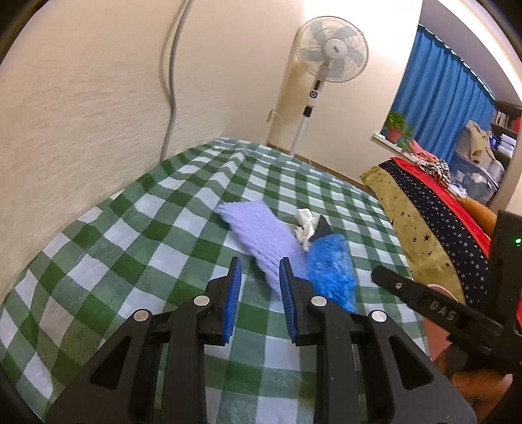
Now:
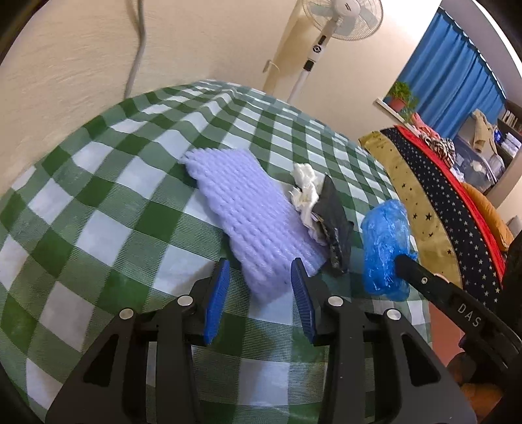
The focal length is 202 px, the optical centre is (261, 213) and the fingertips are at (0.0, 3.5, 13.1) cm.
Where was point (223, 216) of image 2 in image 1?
[250, 245]
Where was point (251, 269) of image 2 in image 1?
[270, 278]
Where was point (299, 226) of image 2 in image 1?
[302, 252]
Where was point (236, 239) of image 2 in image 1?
[260, 258]
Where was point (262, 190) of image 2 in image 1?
[275, 229]
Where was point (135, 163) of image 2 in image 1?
[184, 212]
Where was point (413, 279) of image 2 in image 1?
[391, 286]
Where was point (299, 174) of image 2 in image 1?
[301, 216]
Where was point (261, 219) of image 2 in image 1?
[275, 247]
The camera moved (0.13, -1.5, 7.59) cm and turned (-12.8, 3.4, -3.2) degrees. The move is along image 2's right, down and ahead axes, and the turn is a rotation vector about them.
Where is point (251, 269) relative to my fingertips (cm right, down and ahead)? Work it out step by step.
Same point in image 1: (270, 278)
Lens distortion: small
Corrected for the turn = (270, 278) rotated by (12.8, -3.4, 3.2) degrees = (256, 231)
Disparity in y = 231 - 269 = -38 px
Pixels from centre = 231 - 213 = 18 px
Depth = (focal length * move down - pixels from centre * move ahead) / disparity = (202 * (-1.5) - 18 * 7.59) / (-38) = (-303 - 136.62) / (-38) = -439.62 / (-38) = 11.6 cm
Right of the camera ~ -0.6 cm
Down from the camera ~ 3.4 cm
Offset = (right, down, depth) - fingertips = (-0.6, 3.4, 11.6) - (0.0, 3.5, 13.1) = (-0.6, -0.1, -1.5) cm
Would closing now pinch that exact spot? yes
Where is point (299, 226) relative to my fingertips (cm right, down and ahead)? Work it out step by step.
Same point in image 1: (302, 252)
Lens distortion: too large to triangulate
Depth by eye ~ 16.8 cm
Right of the camera = (x - centre x) * depth / focal length = (299 - 261) * 16.8 / 202 = 3.2 cm
Down from the camera = (y - centre y) * depth / focal length = (226 - 213) * 16.8 / 202 = 1.1 cm
Offset = (right, down, depth) - fingertips = (3.2, 1.1, 16.8) - (0.0, 3.5, 13.1) = (3.2, -2.4, 3.7) cm
Would closing now pinch that exact spot? no
